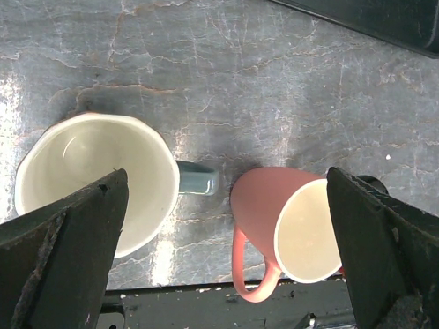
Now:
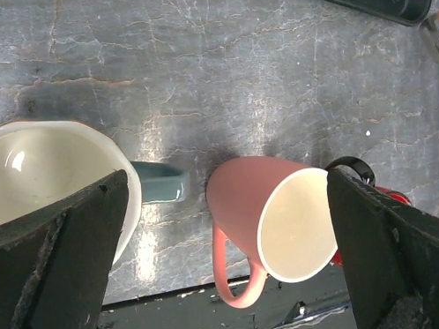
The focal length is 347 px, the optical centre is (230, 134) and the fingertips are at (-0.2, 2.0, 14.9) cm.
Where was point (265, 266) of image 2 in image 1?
[279, 264]
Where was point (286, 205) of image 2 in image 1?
[305, 215]
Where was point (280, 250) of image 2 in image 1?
[296, 253]
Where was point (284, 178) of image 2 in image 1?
[300, 187]
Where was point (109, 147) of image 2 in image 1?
[158, 141]
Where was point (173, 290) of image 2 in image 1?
[192, 284]
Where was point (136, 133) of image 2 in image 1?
[173, 137]
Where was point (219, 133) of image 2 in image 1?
[246, 144]
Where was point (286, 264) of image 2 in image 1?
[301, 266]
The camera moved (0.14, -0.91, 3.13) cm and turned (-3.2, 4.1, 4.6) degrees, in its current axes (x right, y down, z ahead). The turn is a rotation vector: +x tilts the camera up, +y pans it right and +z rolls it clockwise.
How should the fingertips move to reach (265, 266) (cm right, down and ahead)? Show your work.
Match in image 1: (279, 264)
Lens distortion: small
Without the rotation = (279, 264) rotated by (3.2, -4.1, -4.6) degrees = (262, 238)
Disparity in y = 238 - 266 = -28 px
Pixels from centre = 238 - 134 = 104 px
Depth = (focal length * move down - pixels from centre * move ahead) / disparity = (347 * (-0.91) - 104 * 3.13) / (-28) = (-315.77 - 325.52) / (-28) = -641.29 / (-28) = 22.9 cm
Right of the camera = (x - centre x) * depth / focal length = (265 - 230) * 22.9 / 347 = 2.3 cm
Down from the camera = (y - centre y) * depth / focal length = (266 - 134) * 22.9 / 347 = 8.7 cm
Offset = (right, down, depth) - fingertips = (2.3, 8.7, 22.9) - (-0.2, 2.0, 14.9) = (2.5, 6.7, 8.0) cm
Is that point where the fingertips would close? no
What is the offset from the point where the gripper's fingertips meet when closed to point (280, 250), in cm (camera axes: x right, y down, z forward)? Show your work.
Match in image 1: (296, 253)
Lens distortion: small
Without the rotation = (296, 253) rotated by (3.2, -4.1, -4.6) degrees = (278, 226)
Disparity in y = 226 - 250 = -24 px
Pixels from centre = 226 - 134 = 92 px
Depth = (focal length * move down - pixels from centre * move ahead) / disparity = (347 * (-0.91) - 92 * 3.13) / (-24) = (-315.77 - 287.96) / (-24) = -603.73 / (-24) = 25.2 cm
Right of the camera = (x - centre x) * depth / focal length = (280 - 230) * 25.2 / 347 = 3.6 cm
Down from the camera = (y - centre y) * depth / focal length = (250 - 134) * 25.2 / 347 = 8.4 cm
Offset = (right, down, depth) - fingertips = (3.6, 8.4, 25.2) - (-0.2, 2.0, 14.9) = (3.8, 6.4, 10.3) cm
Is that point where the fingertips would close? no
